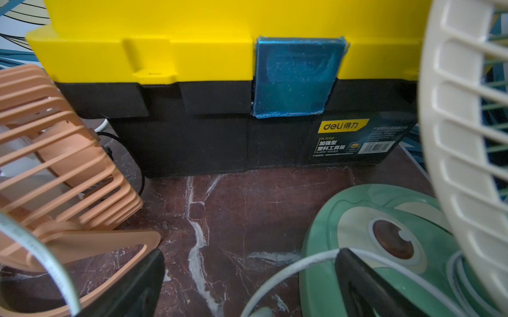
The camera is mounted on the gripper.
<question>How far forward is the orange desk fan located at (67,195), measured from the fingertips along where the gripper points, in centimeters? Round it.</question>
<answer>Looks like 2 centimeters.</answer>
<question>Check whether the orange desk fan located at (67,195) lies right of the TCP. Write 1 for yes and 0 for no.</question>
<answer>0</answer>
